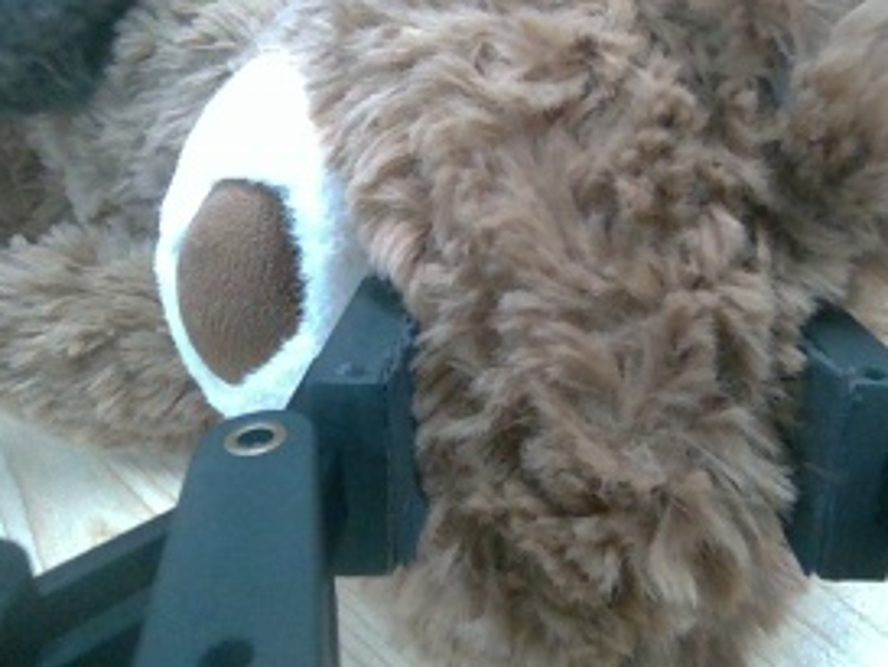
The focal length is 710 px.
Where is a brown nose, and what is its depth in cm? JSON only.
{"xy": [239, 258], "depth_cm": 9.4}
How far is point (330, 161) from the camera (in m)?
0.086
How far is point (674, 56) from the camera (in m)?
0.075
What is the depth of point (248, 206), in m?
0.092
